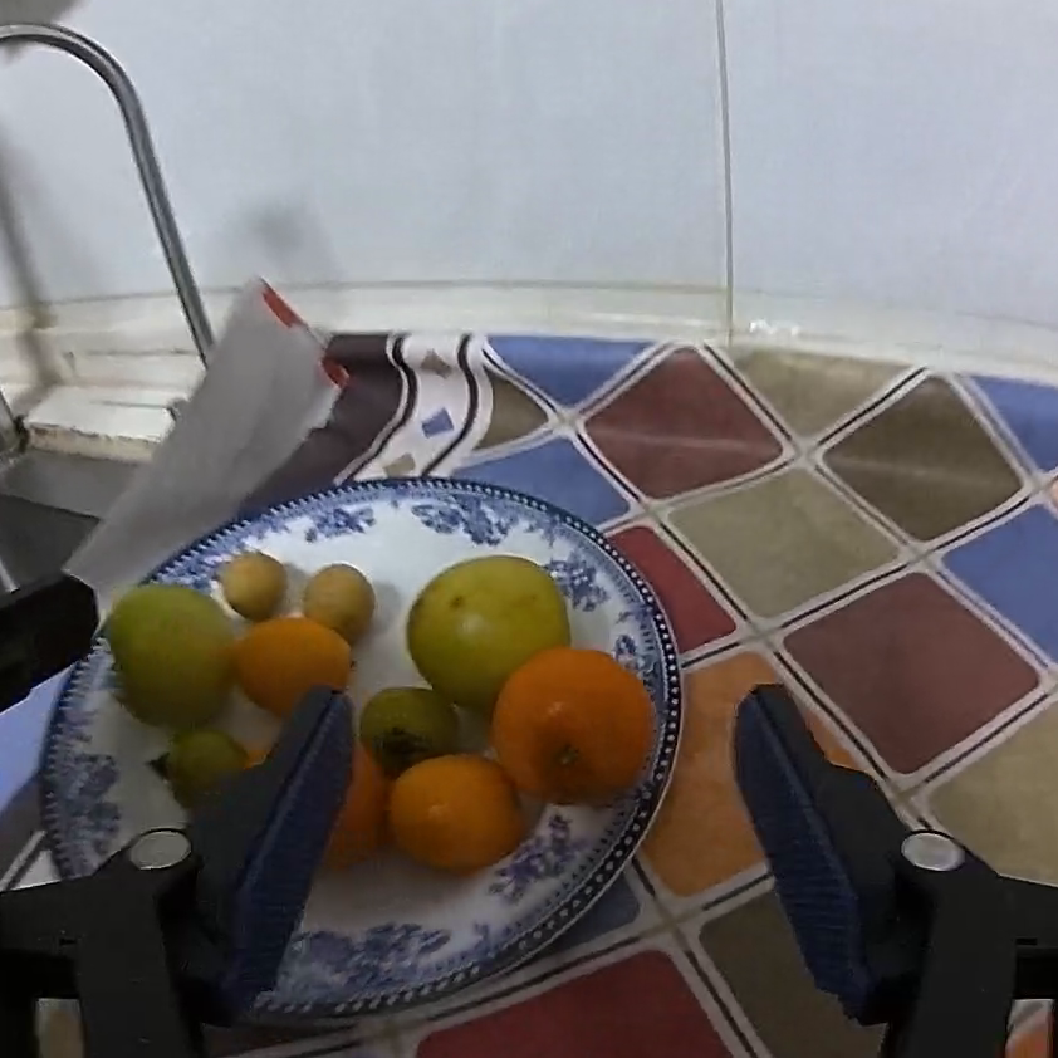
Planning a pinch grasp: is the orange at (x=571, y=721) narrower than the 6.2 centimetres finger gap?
Yes
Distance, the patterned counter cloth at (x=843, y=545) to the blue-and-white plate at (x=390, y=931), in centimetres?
21.0 centimetres
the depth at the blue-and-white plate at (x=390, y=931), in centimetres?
17.3 centimetres
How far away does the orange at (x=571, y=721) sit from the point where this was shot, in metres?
0.183 metres
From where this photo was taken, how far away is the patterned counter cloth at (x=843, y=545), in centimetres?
28.2 centimetres
